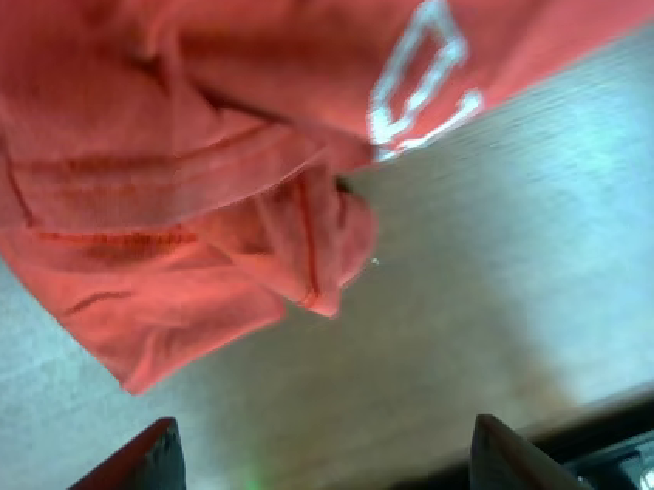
- lateral correction for the red fabric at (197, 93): 0.04 meters to the left
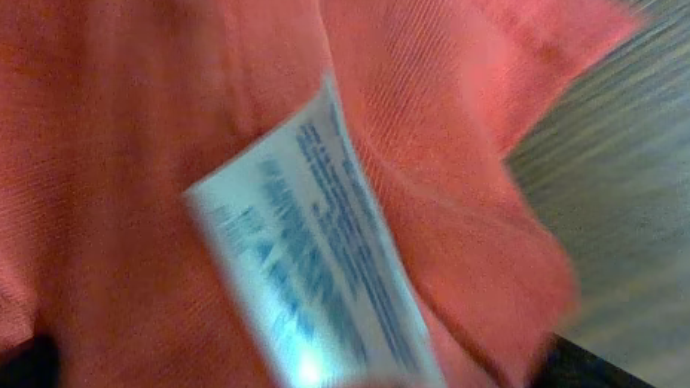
- lateral correction for the red fabric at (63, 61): 0.05 meters to the left
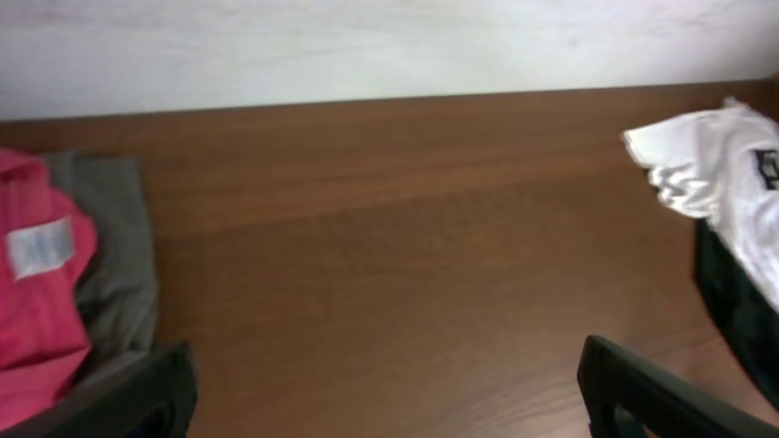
- lateral correction for the white care label: 0.24 meters to the left
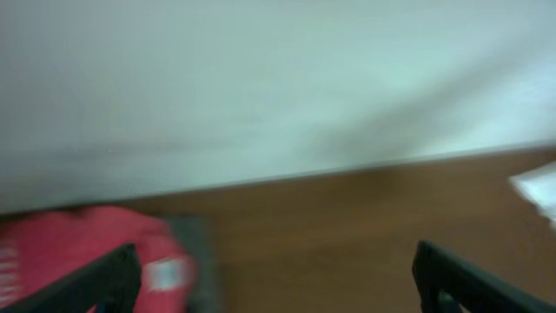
- lateral correction for the red fabric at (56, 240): 0.28 meters to the left
